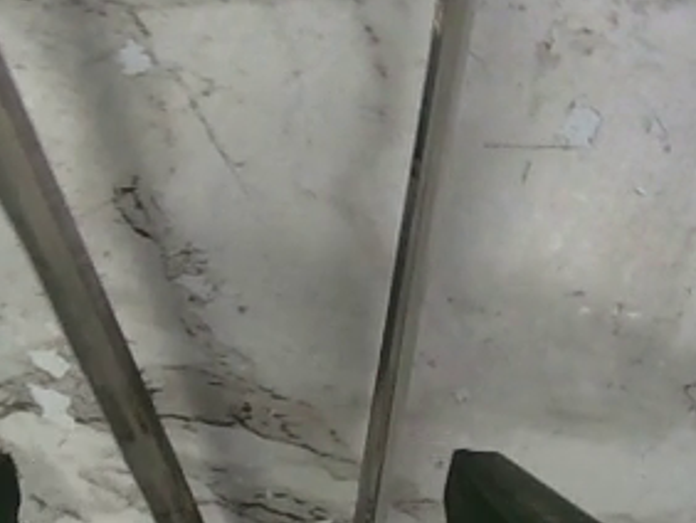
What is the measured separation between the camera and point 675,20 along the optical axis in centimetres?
17.6

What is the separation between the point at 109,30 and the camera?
7.08 inches

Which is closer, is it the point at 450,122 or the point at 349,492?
the point at 450,122

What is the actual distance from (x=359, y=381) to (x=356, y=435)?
0.013 m

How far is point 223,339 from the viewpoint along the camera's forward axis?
20.0cm

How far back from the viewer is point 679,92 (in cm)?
18.0

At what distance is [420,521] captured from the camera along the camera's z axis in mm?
213

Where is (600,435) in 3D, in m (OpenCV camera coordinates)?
(0.052, 0.036, 0.204)

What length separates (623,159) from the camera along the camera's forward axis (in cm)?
18.4

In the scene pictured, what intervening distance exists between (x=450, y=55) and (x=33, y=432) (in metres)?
0.120

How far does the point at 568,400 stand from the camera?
201mm

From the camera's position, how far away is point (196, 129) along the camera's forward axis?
18.5 centimetres

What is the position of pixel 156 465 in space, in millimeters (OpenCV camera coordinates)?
(-42, 44, 206)

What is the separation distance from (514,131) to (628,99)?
0.067ft

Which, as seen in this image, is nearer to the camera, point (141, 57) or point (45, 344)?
point (141, 57)

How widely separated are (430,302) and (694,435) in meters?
0.062

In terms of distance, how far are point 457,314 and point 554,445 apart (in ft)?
0.120

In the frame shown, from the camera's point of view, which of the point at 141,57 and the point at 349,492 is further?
the point at 349,492

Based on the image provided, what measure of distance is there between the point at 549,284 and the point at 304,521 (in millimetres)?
76

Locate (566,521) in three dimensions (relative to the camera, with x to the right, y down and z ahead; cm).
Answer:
(2.4, 2.9, 10.8)

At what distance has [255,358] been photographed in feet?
0.662
